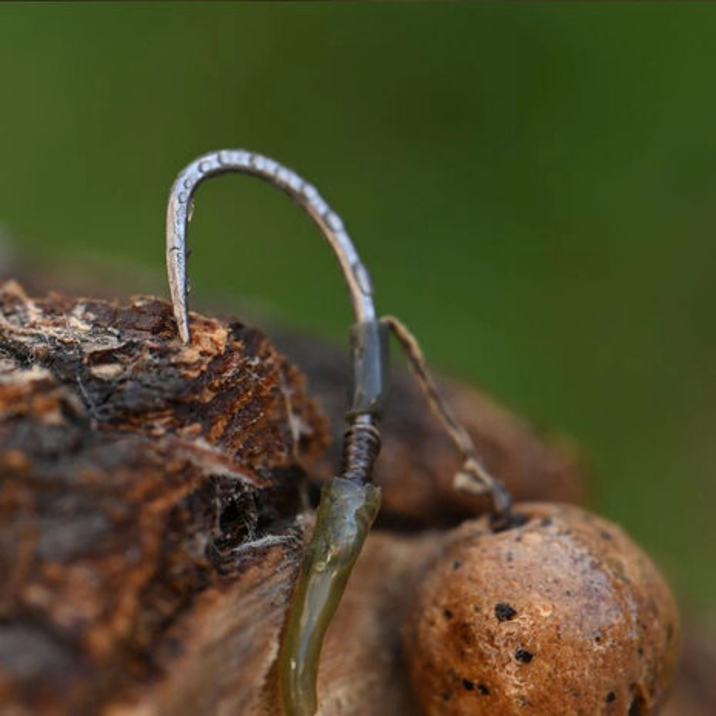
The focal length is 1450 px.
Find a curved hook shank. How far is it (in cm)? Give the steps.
Pixel: (282, 184)
Edges: (170, 204), (354, 250)
Size in pixels = √((354 - 170)² + (250 - 204)²) = 190 px
Real size ≈ 1.1 cm
Distance from the camera = focal length × real size / size in pixels = 1450 × 1.1 / 190 = 8.4 cm
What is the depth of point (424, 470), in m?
0.097
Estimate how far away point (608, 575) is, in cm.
7.9
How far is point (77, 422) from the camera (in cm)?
6.8
